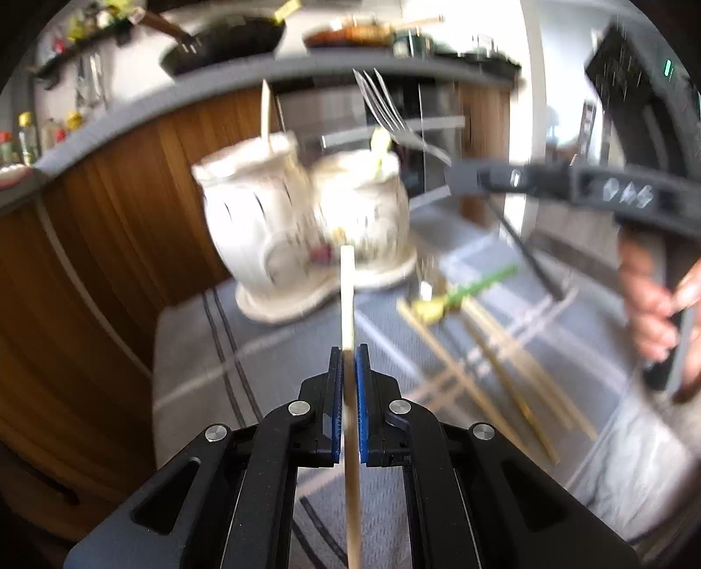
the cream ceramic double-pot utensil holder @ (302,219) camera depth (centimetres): 19.1
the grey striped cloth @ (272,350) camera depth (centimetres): 22.4
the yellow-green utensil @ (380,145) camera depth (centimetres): 22.8
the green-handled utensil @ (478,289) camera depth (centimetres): 24.9
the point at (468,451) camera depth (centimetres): 6.4
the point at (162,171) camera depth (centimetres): 33.6
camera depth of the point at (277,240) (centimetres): 18.5
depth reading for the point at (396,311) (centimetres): 24.5
